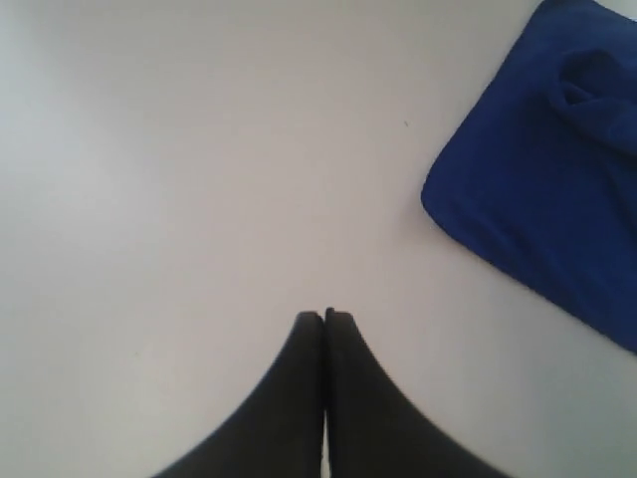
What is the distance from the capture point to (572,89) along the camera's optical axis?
42.4cm

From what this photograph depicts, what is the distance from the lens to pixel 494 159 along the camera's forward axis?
0.401 m

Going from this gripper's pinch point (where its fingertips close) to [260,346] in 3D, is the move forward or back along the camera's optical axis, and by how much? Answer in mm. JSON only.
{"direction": "forward", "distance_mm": 234}

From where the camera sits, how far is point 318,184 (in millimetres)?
413

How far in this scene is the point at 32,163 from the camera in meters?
0.427

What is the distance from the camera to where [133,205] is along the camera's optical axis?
0.407 meters

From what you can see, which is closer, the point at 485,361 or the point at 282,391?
the point at 282,391

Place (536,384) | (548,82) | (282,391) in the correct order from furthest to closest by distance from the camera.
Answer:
(548,82), (536,384), (282,391)

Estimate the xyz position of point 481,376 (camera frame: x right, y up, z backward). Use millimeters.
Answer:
(114, -111, -341)

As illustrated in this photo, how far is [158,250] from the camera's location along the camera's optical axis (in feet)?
1.276

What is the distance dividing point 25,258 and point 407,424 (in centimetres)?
39.7

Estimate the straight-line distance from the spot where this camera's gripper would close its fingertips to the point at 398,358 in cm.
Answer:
24.5

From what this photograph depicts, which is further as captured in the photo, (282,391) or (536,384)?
(536,384)

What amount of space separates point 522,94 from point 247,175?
0.247 metres

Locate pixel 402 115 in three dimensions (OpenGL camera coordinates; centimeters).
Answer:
(7.7, 9.2, -44.1)

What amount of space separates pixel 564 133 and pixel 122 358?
38.9 centimetres

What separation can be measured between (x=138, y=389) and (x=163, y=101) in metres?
0.254

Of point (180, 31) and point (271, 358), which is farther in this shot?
point (180, 31)

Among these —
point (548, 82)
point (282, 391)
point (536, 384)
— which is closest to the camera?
point (282, 391)

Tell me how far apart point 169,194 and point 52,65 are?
195 mm

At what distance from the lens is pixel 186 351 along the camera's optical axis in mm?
353

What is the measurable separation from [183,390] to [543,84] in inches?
15.07

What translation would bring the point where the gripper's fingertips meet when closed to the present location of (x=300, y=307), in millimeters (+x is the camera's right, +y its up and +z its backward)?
(-14, -36, -246)

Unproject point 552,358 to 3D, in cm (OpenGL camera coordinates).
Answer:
(16.4, -9.8, -34.4)

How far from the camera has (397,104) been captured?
0.447 m

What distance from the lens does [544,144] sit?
407mm

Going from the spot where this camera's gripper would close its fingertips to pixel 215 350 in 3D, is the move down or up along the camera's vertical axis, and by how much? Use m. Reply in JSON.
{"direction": "down", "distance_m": 0.064}
